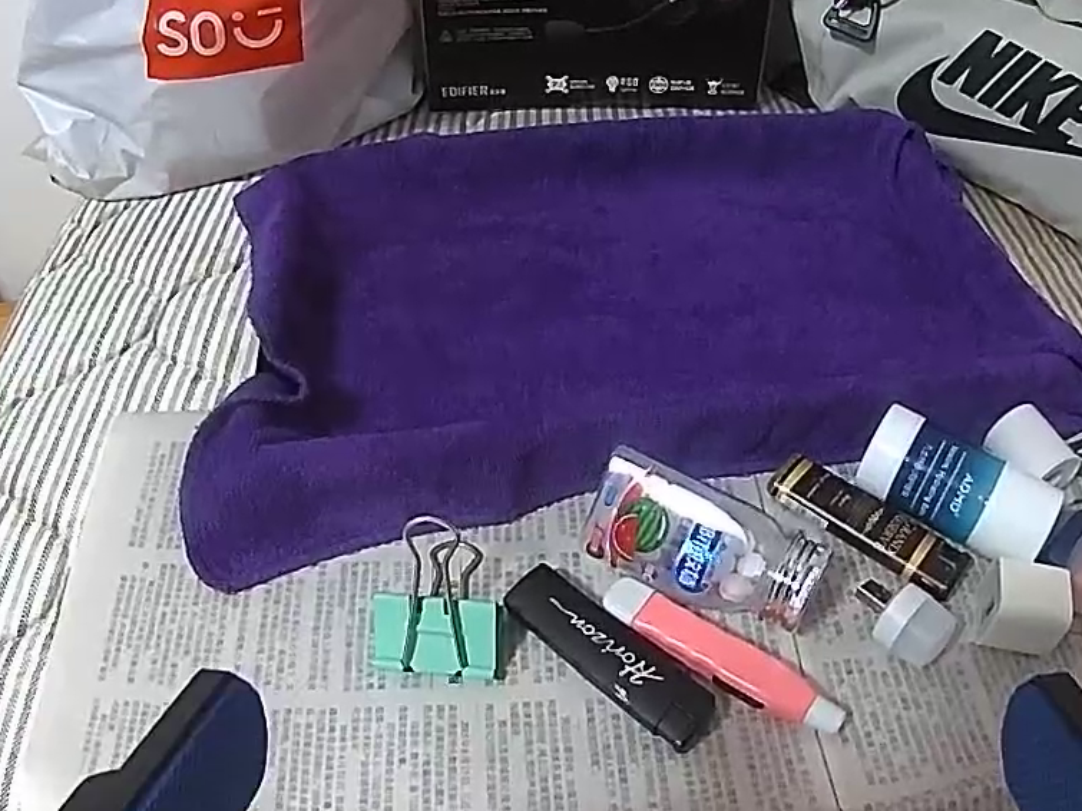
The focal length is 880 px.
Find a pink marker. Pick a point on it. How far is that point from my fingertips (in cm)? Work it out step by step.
Where the fingertips would meet: pixel (635, 656), depth: about 13.1 cm
Pink marker: pixel (735, 664), depth: about 27.1 cm
Ahead = object depth - fingertip depth = 27.1 - 13.1 = 14.0 cm
Right of the fingertips: about 3.1 cm
Down from the fingertips: about 4.0 cm
Straight-line distance = sqrt(ahead^2 + right^2 + down^2) = sqrt(14.0^2 + 3.1^2 + 4.0^2) = 14.9 cm
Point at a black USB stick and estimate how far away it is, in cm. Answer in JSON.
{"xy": [608, 672], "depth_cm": 26.8}
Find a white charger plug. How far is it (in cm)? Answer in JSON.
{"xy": [1022, 602], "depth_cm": 27.2}
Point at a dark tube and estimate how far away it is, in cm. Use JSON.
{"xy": [872, 520], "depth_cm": 31.3}
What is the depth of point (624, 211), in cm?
44.3
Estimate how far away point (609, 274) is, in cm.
40.9
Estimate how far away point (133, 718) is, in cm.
24.9
